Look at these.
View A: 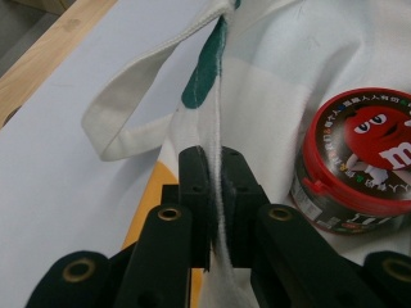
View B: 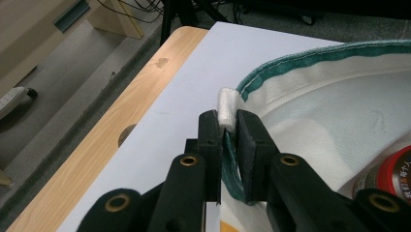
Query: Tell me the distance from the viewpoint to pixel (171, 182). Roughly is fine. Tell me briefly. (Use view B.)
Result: Pixel (171, 182) sits 62 millimeters from the camera.
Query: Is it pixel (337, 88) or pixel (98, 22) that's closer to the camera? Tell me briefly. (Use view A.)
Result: Looking at pixel (337, 88) and pixel (98, 22), the camera sits closer to pixel (337, 88).
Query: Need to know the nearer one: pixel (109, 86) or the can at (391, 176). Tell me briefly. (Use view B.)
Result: Between pixel (109, 86) and the can at (391, 176), the lens is nearest to the can at (391, 176).
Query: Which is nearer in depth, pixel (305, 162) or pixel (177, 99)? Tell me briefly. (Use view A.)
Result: Of pixel (305, 162) and pixel (177, 99), the one in front from the camera's view is pixel (305, 162).
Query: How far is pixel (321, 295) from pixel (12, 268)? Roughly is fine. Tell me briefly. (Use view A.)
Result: The actual distance between pixel (321, 295) and pixel (12, 268) is close to 241 millimeters.
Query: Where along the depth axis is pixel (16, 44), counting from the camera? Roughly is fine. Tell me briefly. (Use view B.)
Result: Measured from the camera, pixel (16, 44) is 965 millimeters away.
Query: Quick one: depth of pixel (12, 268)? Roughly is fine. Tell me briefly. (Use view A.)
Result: Seen from the camera, pixel (12, 268) lies at a depth of 205 millimeters.
